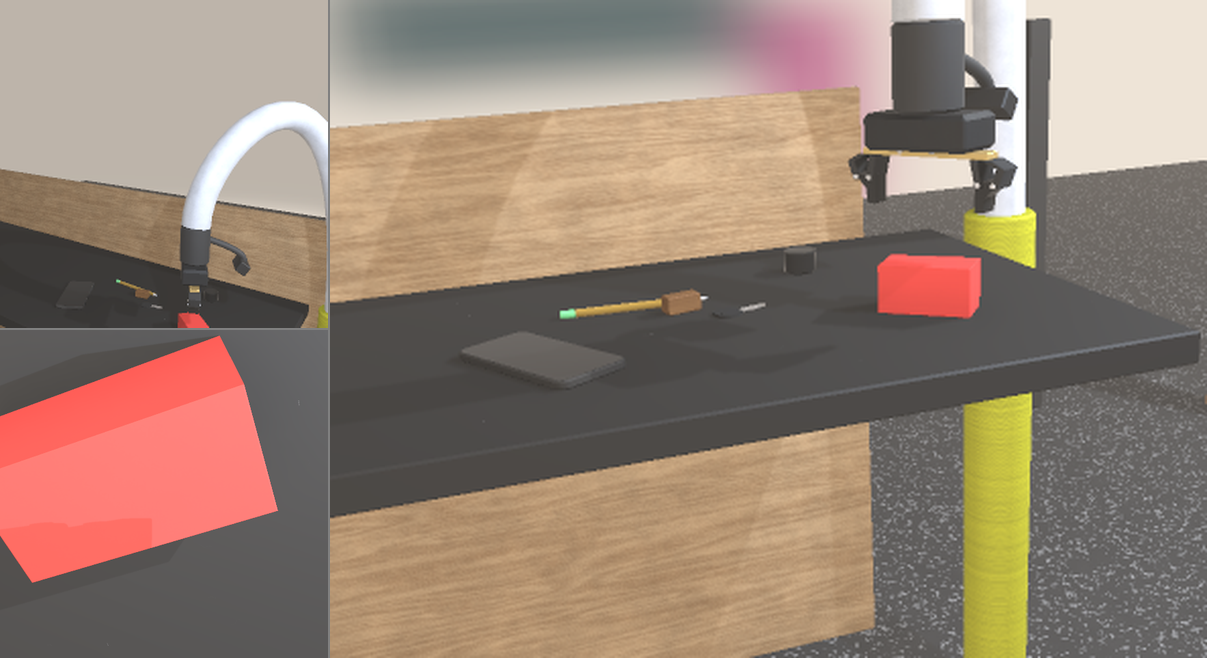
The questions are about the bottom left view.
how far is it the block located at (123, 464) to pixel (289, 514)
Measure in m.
0.099 metres
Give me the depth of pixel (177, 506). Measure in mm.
153 millimetres
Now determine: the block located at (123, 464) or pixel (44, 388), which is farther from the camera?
pixel (44, 388)
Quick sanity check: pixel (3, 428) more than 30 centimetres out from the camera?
no
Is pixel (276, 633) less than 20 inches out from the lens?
yes
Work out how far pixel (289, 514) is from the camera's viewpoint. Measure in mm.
215 millimetres
